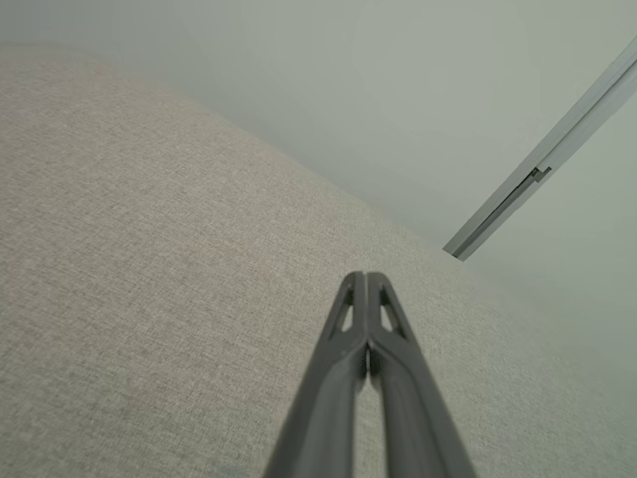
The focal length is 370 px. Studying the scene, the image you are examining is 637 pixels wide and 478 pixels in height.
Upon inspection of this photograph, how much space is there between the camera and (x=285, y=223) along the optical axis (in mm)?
320

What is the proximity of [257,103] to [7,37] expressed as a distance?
456 millimetres

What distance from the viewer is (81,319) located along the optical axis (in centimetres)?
18.6

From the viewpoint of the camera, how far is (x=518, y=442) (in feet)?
0.807

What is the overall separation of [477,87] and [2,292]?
682 mm

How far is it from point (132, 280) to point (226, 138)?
230mm

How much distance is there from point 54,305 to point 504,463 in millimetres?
279

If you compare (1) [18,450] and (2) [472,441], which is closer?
(1) [18,450]

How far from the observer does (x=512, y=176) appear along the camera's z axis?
2.286ft

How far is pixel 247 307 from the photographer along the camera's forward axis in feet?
0.758

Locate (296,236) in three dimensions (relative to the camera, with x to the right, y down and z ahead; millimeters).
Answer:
(-19, -2, 311)

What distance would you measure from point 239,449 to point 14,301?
0.122m

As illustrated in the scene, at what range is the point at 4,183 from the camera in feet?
0.739

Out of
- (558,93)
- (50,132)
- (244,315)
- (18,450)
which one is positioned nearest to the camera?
(18,450)

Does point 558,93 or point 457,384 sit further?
point 558,93

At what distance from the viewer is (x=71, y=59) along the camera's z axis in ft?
1.262

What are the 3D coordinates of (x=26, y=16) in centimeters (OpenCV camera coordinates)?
(-50.8, -38.8, 70.2)

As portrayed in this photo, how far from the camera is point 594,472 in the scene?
25.8 cm

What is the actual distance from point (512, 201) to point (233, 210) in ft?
2.073

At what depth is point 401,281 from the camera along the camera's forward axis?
0.333 m

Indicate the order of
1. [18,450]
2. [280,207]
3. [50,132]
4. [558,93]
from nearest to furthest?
[18,450], [50,132], [280,207], [558,93]

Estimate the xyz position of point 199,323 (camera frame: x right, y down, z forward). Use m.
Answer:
(-0.065, 0.046, 0.209)

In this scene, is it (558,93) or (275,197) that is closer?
(275,197)
